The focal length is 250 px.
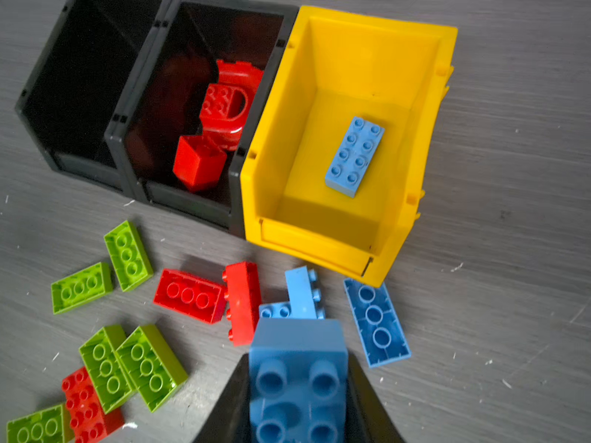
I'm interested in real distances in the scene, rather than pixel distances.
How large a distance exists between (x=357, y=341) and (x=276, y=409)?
16.4 centimetres

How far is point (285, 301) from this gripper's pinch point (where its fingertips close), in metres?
0.144

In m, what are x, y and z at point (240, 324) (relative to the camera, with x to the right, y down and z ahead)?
(-0.046, 0.081, 0.208)

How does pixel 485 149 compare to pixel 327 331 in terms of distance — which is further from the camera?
pixel 485 149

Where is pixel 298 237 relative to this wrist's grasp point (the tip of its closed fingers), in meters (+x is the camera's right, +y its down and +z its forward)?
(0.002, -0.039, 0.106)

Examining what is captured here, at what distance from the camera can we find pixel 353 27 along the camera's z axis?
19.1 cm

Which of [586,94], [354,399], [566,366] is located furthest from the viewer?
[586,94]

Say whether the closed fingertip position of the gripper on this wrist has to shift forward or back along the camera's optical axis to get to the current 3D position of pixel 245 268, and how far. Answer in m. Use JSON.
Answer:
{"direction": "forward", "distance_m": 0.122}

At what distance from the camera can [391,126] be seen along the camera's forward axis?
24.6 centimetres

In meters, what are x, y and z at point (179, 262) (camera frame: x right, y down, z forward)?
(-0.122, 0.041, 0.263)

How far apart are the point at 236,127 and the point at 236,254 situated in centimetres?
12.1

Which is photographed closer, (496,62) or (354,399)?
(354,399)

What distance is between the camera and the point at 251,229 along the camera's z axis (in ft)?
0.683

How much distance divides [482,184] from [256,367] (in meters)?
0.249

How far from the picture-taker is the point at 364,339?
0.636 feet

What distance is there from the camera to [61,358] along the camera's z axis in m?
0.268

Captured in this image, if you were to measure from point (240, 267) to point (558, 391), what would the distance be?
26.6cm

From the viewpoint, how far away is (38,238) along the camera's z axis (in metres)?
0.304

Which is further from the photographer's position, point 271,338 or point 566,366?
point 566,366

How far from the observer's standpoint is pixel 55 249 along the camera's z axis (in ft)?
0.972

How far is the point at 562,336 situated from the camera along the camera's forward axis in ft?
0.633

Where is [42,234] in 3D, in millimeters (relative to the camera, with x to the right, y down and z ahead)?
(-307, 15, 304)

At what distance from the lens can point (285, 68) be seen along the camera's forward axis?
190 mm

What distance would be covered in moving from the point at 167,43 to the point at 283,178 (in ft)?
0.488

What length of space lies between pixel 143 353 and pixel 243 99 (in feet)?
0.842

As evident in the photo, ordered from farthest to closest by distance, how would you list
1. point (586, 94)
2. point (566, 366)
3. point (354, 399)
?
1. point (586, 94)
2. point (566, 366)
3. point (354, 399)

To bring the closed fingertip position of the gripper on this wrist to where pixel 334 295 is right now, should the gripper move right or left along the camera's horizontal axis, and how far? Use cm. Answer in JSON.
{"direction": "right", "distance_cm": 3.6}
